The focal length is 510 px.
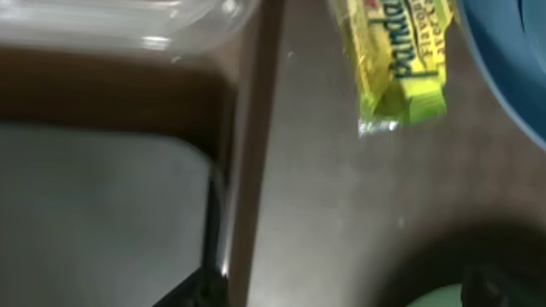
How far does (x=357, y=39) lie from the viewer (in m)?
0.195

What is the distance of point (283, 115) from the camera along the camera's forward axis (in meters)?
0.225

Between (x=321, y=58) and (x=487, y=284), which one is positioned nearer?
(x=487, y=284)

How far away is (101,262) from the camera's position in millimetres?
242

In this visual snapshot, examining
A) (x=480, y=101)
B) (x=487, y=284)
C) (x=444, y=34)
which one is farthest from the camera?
(x=480, y=101)

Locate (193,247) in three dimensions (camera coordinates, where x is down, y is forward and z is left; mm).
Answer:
(42, 240, 35)

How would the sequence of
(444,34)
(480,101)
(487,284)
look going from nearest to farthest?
(487,284), (444,34), (480,101)

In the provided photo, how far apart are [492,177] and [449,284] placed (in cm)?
5.8

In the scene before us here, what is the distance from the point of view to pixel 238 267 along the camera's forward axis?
243 millimetres

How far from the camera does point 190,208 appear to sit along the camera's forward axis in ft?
0.773

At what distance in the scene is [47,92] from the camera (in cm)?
22.2

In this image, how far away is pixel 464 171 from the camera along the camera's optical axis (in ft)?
0.763

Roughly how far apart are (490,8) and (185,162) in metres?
0.144

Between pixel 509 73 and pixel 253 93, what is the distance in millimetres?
107

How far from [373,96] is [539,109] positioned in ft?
0.220

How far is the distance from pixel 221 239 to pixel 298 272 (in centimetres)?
4.0

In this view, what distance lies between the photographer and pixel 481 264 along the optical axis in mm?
245

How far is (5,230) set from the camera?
0.777 ft

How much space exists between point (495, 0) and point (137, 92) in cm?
15.3

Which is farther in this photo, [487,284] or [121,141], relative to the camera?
[121,141]

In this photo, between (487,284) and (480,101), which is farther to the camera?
(480,101)

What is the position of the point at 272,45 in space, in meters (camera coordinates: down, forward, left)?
(-0.047, 0.216, 0.000)

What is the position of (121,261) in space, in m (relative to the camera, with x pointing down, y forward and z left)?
(0.048, 0.242, 0.067)
